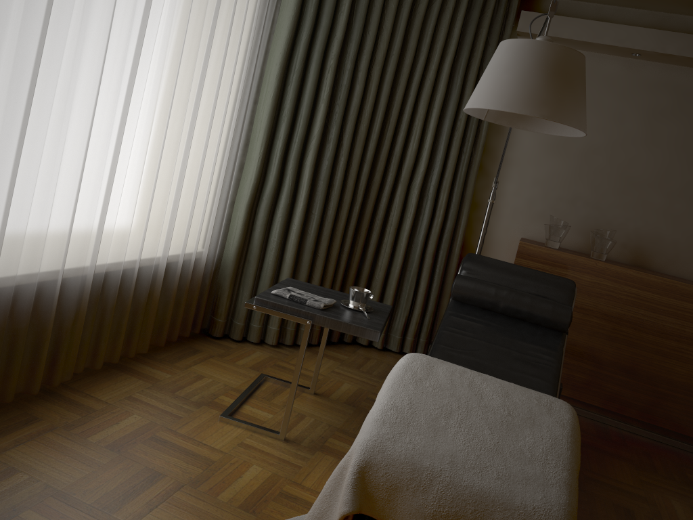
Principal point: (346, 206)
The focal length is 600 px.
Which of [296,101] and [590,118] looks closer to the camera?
[296,101]

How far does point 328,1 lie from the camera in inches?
127

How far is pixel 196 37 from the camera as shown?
2.60 m

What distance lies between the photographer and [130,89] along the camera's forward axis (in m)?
2.28

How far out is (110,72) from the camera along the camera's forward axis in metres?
2.19

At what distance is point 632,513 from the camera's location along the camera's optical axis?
2428mm

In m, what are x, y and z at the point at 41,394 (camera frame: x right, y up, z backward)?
(-1.16, -0.71, -2.27)

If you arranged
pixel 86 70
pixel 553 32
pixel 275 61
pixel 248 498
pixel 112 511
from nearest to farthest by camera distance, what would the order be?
pixel 112 511 → pixel 248 498 → pixel 86 70 → pixel 275 61 → pixel 553 32

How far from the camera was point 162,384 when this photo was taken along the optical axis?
8.49 ft

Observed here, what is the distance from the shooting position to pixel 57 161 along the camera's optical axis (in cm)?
202

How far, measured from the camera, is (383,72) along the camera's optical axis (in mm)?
3494

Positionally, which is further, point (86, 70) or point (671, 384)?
point (671, 384)

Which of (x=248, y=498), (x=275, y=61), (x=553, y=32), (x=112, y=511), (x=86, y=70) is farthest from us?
(x=553, y=32)

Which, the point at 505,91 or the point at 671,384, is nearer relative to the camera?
the point at 505,91

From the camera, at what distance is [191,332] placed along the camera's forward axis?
3.33 metres

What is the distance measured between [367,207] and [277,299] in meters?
1.32

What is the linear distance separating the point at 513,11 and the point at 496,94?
2.00 meters

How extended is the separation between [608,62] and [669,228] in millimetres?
1112

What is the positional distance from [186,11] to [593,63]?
2.64m

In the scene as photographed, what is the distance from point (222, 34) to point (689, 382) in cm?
308

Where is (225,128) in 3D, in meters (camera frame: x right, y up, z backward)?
(-0.62, 0.39, -3.03)

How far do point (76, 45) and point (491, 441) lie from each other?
5.96 ft

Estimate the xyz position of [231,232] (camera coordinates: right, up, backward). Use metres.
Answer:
(-0.63, -0.14, -3.28)
